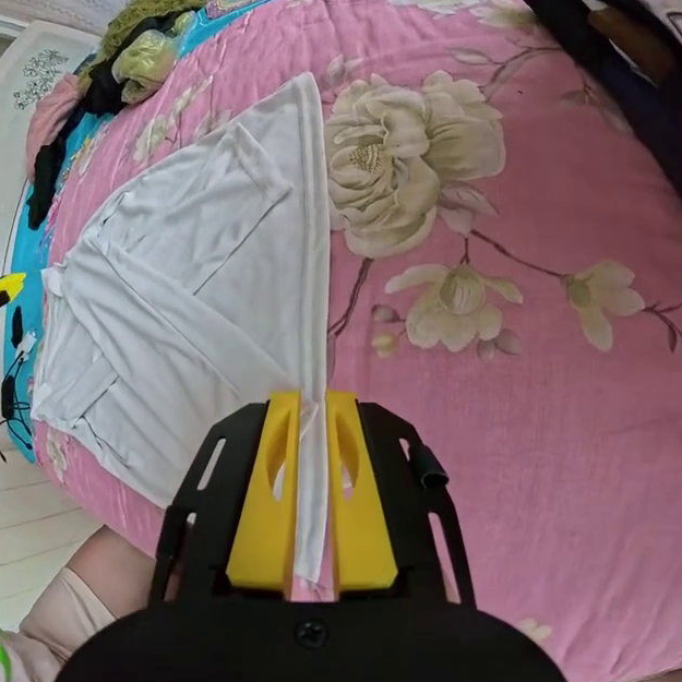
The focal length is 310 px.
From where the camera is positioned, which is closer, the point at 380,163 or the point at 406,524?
the point at 406,524

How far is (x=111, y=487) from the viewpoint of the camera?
33.6 cm

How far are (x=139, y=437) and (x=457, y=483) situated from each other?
13.31 inches

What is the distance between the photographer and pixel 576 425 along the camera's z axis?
0.15 metres

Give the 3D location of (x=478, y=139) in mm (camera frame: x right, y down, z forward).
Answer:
(105, -156, 197)

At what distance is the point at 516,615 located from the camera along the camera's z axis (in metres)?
0.14

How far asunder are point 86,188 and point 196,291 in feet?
1.64

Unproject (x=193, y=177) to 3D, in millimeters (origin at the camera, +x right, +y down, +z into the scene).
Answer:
(-165, -198, 311)

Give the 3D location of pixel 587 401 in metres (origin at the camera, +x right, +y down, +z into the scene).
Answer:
(0.152, 0.029, 0.151)

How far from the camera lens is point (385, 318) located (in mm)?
211

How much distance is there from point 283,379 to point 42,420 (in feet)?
2.19

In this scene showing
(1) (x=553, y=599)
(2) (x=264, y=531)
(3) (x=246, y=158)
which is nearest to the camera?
(2) (x=264, y=531)

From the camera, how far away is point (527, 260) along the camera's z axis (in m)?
0.18

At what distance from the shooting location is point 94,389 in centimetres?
33.4

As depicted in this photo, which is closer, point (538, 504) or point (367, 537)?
point (367, 537)

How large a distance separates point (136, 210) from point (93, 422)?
0.32 metres

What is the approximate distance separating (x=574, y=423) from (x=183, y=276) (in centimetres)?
36.9

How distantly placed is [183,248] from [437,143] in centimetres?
26.7

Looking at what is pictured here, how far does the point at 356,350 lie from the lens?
21.7 cm

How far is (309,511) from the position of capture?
21.8 centimetres

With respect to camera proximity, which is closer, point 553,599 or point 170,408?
point 553,599

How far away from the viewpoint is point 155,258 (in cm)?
32.7

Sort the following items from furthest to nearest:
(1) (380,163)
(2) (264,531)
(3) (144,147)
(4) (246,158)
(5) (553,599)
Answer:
(3) (144,147)
(4) (246,158)
(1) (380,163)
(5) (553,599)
(2) (264,531)
